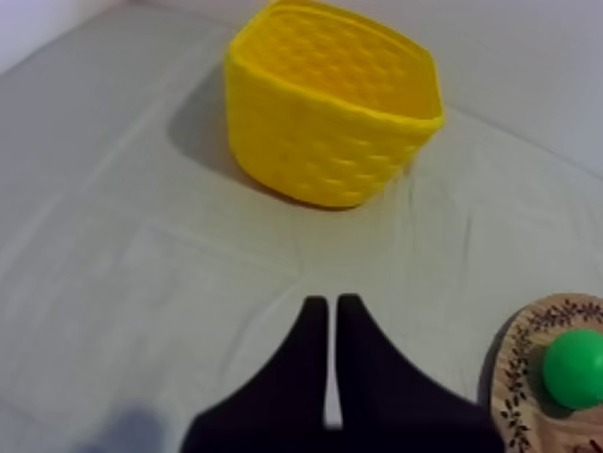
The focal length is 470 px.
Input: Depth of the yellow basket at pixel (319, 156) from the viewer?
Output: It's about 15.0 in away.
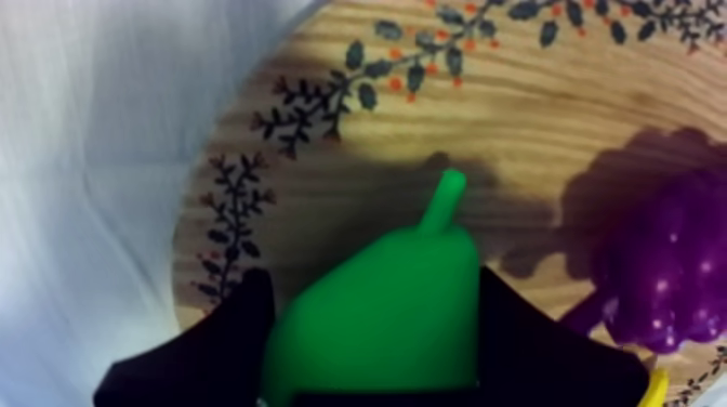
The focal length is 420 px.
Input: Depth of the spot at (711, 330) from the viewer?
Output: It's about 4.0 in away.
